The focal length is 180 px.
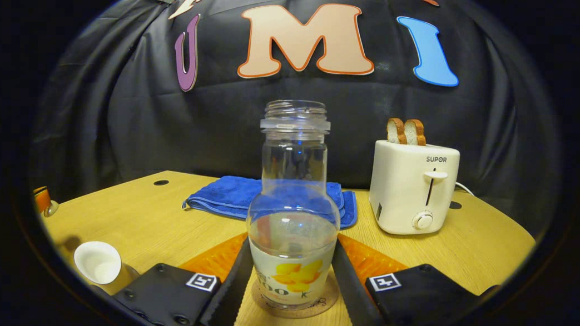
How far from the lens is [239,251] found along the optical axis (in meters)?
0.105

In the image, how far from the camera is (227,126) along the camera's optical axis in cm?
50.8

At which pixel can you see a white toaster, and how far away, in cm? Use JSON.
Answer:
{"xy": [415, 191], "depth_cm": 20.9}

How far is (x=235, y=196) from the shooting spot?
1.237 feet

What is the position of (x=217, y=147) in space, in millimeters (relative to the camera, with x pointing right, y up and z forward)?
(-234, 56, 539)

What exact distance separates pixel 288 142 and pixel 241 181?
0.415 metres

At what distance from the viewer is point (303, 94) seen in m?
0.430

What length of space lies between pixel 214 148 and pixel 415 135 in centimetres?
55.7

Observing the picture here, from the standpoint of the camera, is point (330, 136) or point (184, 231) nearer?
point (184, 231)

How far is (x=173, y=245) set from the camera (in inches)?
8.11

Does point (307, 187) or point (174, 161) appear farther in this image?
point (174, 161)

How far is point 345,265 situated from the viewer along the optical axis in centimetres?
9.2

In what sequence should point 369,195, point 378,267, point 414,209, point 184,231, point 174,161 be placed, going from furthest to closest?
point 174,161 → point 369,195 → point 184,231 → point 414,209 → point 378,267

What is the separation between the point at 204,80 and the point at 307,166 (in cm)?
57.6

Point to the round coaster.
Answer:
(323, 305)

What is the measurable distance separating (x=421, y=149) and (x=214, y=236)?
13.83 inches

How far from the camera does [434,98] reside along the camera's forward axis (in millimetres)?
340

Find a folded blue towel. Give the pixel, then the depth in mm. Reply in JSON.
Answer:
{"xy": [229, 194], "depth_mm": 389}

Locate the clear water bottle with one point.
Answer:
(293,216)

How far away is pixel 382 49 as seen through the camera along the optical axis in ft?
1.127

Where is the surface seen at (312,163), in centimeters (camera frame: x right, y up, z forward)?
(1.2, 0.0, 9.5)
